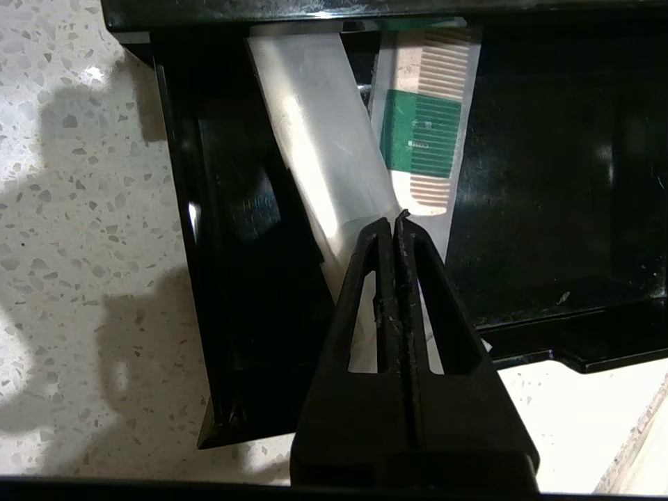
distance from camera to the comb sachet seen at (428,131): 167 millimeters
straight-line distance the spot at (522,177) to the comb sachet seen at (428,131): 49 millimeters
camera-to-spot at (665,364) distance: 224 millimeters
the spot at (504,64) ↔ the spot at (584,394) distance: 163 millimeters
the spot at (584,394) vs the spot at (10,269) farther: the spot at (584,394)
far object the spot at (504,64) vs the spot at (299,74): the spot at (504,64)
